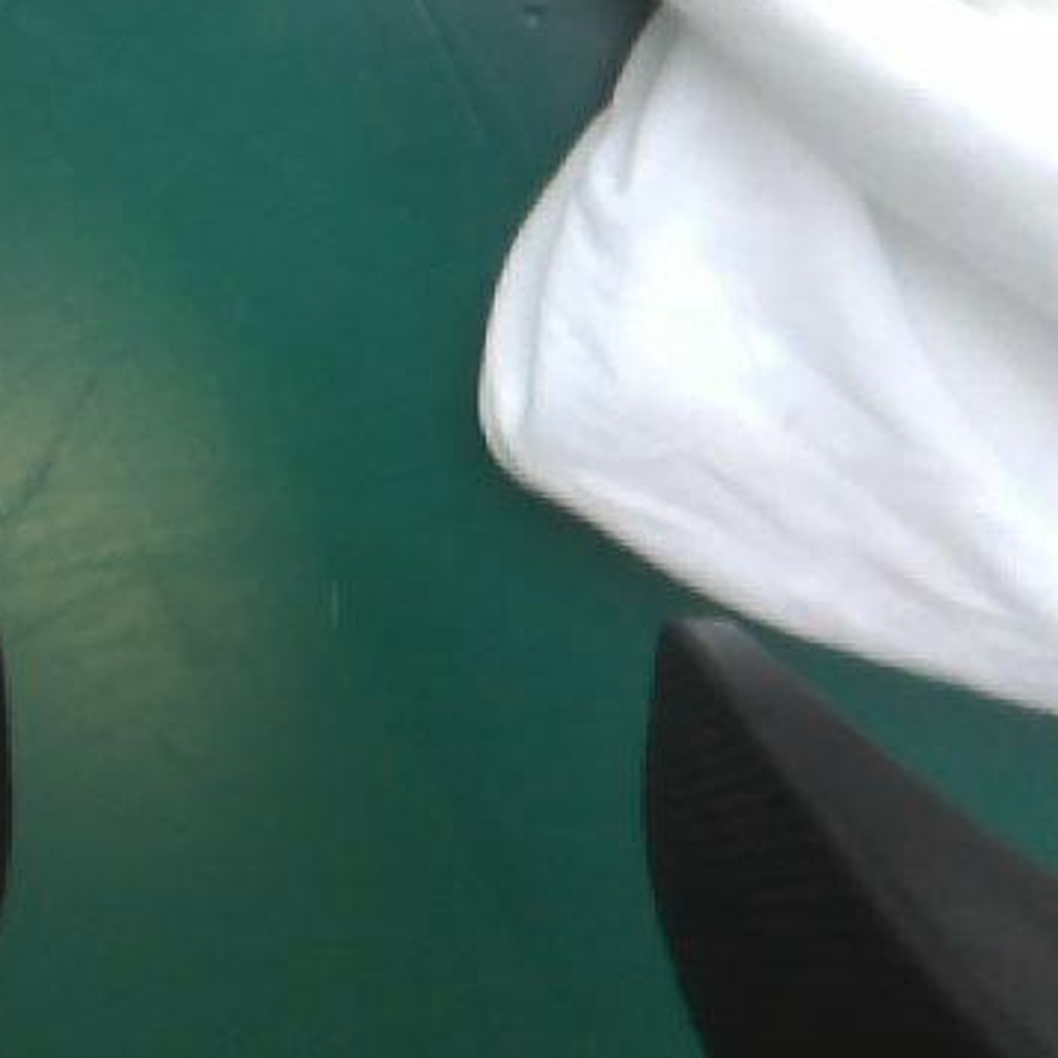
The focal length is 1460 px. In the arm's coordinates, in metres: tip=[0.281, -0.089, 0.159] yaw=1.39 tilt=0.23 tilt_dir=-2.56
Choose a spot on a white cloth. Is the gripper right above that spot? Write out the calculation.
White cloth: at (890, 303)
Going straight down, the gripper lands at: (424, 467)
Offset right in the image ≈ 0.055 m
Offset up in the image ≈ 0.024 m
Image right, in the arm's axes = (cos(yaw), sin(yaw)) = (cos(1.39), sin(1.39)) = (0.180, 0.984)
Image up, in the arm's axes = (-sin(yaw), cos(yaw)) = (-0.984, 0.180)
Move = offset right * image right + offset up * image up = 0.055 * (0.180, 0.984) + 0.024 * (-0.984, 0.180) = (-0.014, 0.058) m
Target = tip + move = (0.281, -0.089) + (-0.014, 0.058) = (0.267, -0.031) m
Length of the move = sqrt((-0.014)^2 + 0.058^2) = 0.060 m
Lined up (within 0.02 m)? 0.060 >= 0.02, so no
